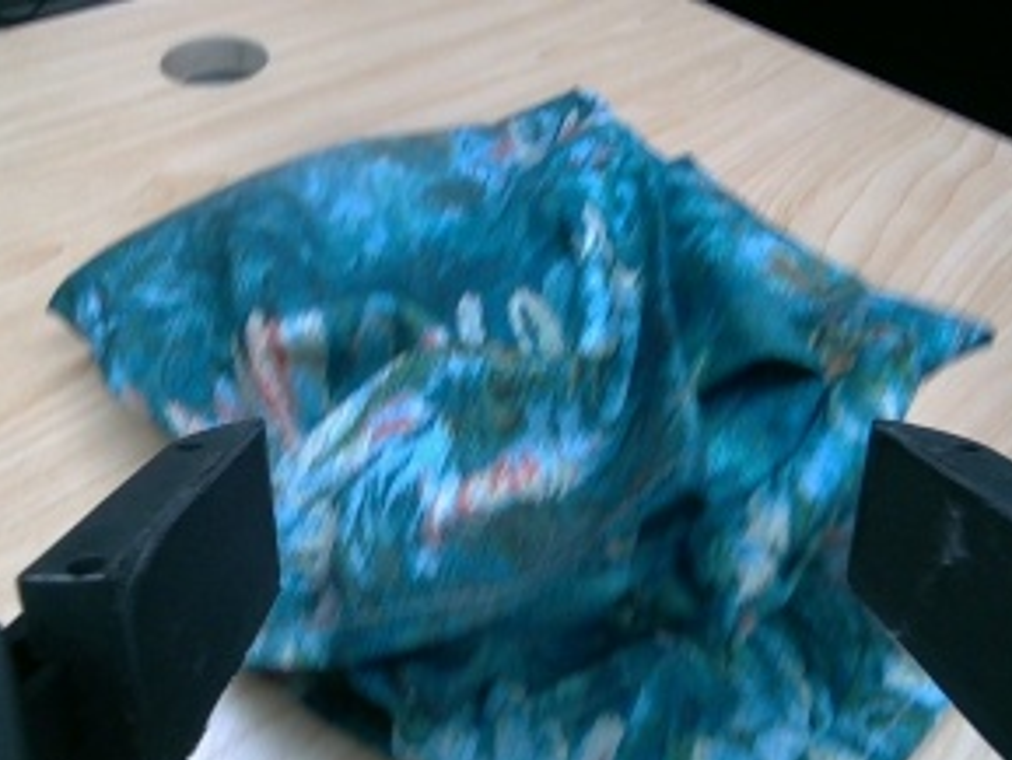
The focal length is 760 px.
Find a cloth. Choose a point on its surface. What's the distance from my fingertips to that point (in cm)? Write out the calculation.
Where the fingertips would meet: at (558, 465), depth ≈ 11.2 cm
Cloth: at (565, 376), depth ≈ 15.1 cm
Ahead = object depth − fingertip depth = 15.1 − 11.2 = 3.9 cm
Right of the fingertips ≈ 0.5 cm
Down from the fingertips ≈ -1.5 cm
Distance = √(ahead² + right² + down²) = √(3.9² + 0.5² + (-1.5)²) = 4.2 cm
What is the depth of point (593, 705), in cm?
14.7
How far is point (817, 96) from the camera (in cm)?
36.3
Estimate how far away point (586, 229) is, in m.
0.177
